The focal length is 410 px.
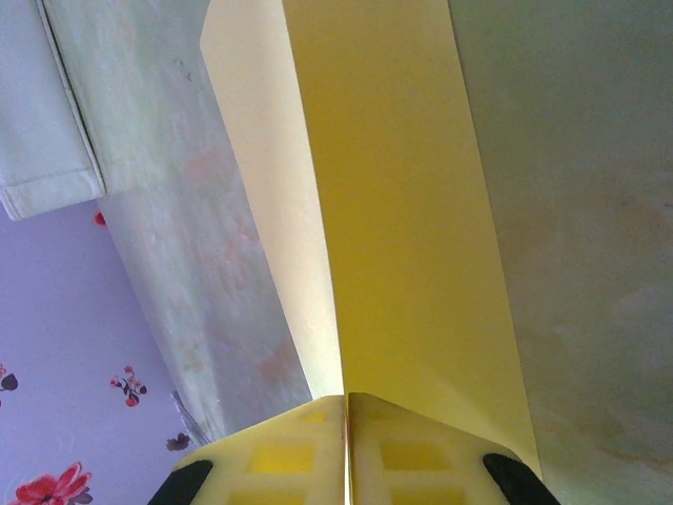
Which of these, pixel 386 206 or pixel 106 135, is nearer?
pixel 386 206

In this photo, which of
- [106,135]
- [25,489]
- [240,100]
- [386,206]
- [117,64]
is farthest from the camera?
[25,489]

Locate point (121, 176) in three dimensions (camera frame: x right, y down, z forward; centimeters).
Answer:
(-18.8, -6.6, 35.1)

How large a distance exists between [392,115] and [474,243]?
0.092ft

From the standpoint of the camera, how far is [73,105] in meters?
0.393

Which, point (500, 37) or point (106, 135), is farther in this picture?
point (106, 135)

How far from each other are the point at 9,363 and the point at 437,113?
72.7 cm

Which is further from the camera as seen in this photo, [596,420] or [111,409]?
[111,409]

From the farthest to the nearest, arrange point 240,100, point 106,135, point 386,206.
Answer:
point 106,135, point 240,100, point 386,206

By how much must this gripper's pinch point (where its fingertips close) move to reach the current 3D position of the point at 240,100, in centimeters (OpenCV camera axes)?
(-3.2, -8.4, 3.3)

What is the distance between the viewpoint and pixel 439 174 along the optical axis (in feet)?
0.245

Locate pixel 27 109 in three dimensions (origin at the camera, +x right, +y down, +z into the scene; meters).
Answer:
(-0.285, -0.131, 0.371)

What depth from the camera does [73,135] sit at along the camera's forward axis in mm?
404

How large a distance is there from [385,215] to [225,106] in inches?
3.45

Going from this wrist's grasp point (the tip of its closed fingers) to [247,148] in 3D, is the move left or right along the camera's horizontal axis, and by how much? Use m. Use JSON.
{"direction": "left", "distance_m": 0.032}

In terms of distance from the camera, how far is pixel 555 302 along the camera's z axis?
7.0 cm

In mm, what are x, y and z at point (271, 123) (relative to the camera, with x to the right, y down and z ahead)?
(-18, -35, 110)

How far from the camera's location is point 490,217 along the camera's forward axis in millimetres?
73

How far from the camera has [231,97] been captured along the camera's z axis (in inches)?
5.23

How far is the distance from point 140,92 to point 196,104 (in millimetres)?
78

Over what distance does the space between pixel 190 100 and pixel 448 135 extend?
0.431 ft

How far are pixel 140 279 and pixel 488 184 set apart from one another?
0.504 m

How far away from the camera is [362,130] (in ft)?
0.261

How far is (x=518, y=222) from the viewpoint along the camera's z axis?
0.230 ft

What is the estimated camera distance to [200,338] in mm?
328

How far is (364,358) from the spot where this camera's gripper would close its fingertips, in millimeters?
13

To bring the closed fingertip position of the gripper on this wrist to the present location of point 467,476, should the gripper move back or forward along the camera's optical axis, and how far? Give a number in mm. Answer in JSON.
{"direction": "back", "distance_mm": 34}
